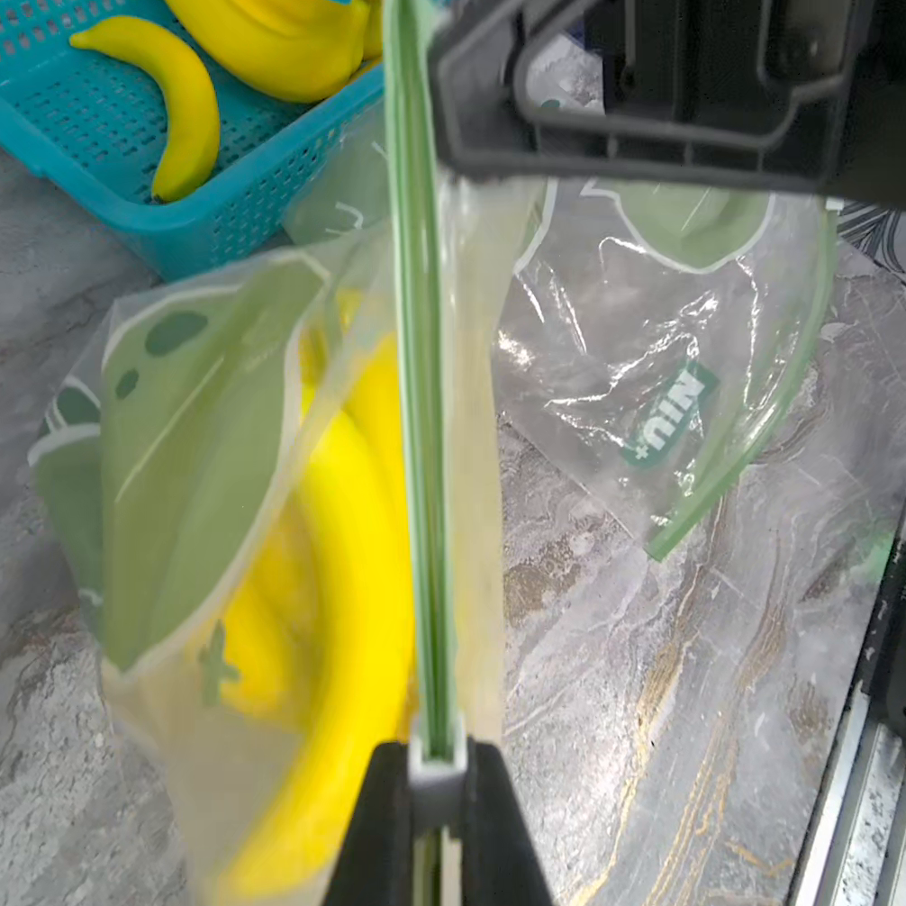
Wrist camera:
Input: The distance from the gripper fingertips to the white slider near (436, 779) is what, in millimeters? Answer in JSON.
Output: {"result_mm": 12}
